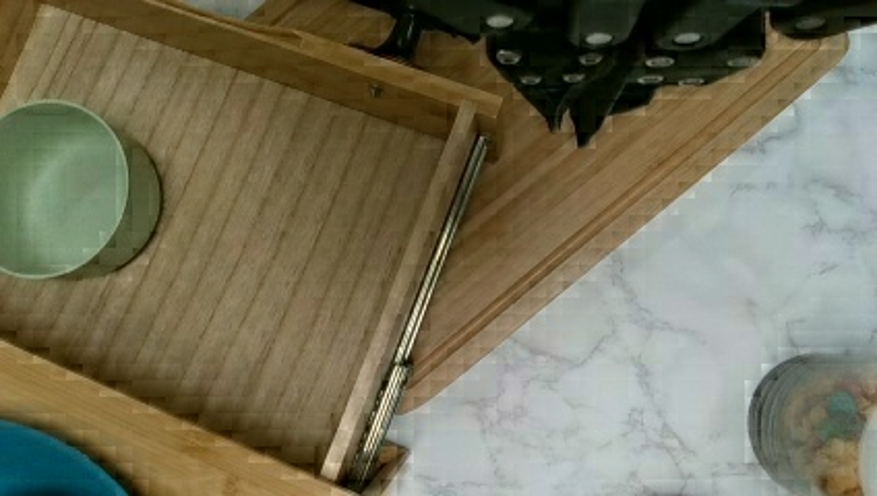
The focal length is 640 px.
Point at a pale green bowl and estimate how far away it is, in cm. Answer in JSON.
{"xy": [58, 187], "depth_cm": 44.7}
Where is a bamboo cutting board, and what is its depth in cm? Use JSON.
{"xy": [580, 226], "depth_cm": 43.2}
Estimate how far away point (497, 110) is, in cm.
34.1
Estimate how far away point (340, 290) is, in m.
0.425
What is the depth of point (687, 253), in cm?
43.7
